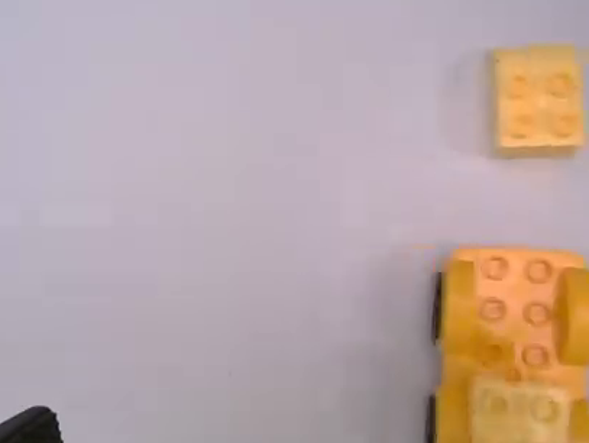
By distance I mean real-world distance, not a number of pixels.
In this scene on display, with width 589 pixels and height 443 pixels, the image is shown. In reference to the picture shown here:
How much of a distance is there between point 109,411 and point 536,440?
0.179m

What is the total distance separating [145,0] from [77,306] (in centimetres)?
14.8

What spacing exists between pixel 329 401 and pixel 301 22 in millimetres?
168

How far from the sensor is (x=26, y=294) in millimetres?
271

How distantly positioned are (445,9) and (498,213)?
9.4 cm

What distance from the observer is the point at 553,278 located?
0.203m

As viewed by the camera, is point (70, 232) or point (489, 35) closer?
point (489, 35)

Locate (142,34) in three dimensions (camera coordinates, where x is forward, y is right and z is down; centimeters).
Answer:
(27.6, -7.2, -8.9)

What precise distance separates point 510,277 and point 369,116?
92mm

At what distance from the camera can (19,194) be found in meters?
0.278

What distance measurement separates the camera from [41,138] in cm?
28.0

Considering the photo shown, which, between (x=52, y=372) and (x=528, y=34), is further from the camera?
(x=52, y=372)

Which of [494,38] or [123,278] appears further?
[123,278]

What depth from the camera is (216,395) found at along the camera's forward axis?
0.245 metres

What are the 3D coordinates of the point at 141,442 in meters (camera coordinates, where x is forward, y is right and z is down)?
(0.250, -0.067, 0.097)

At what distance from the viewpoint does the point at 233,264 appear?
25.1 cm

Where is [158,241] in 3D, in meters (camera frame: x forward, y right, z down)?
(0.260, -0.061, 0.009)

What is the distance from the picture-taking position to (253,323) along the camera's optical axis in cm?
24.6

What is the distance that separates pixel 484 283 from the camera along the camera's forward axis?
0.681 feet

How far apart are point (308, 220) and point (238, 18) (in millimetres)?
102

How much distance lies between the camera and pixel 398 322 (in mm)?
233
